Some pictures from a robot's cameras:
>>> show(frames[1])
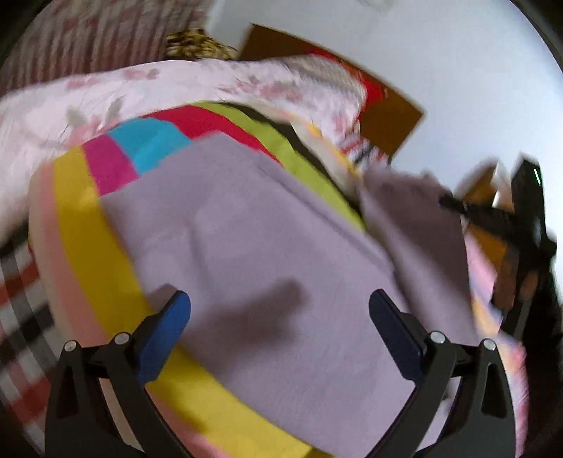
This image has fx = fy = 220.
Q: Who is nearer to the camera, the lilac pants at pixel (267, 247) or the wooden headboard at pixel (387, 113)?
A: The lilac pants
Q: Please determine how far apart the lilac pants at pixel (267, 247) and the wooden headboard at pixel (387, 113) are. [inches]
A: Roughly 57.7 inches
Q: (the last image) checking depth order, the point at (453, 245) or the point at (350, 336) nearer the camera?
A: The point at (350, 336)
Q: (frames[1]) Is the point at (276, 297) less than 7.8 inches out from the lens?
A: Yes
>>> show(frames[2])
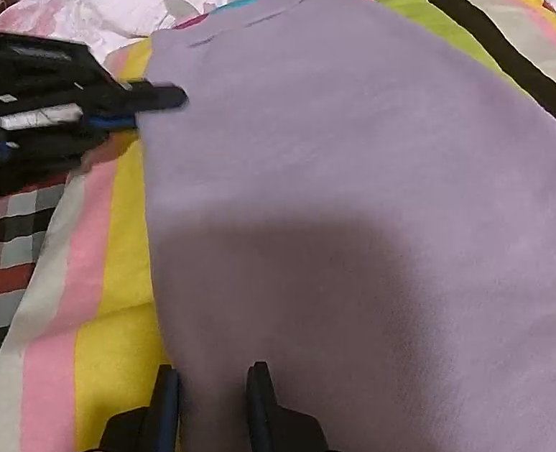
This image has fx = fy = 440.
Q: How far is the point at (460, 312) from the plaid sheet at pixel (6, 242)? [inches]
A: Roughly 18.9 inches
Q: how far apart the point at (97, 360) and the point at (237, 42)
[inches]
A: Roughly 8.4 inches
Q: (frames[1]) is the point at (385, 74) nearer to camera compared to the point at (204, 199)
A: No
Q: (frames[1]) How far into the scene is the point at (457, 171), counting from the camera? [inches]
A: Roughly 43.5 inches
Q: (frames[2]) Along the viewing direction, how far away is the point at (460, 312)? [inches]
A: Roughly 5.3 inches
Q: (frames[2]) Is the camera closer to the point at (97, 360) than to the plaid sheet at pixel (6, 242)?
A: Yes
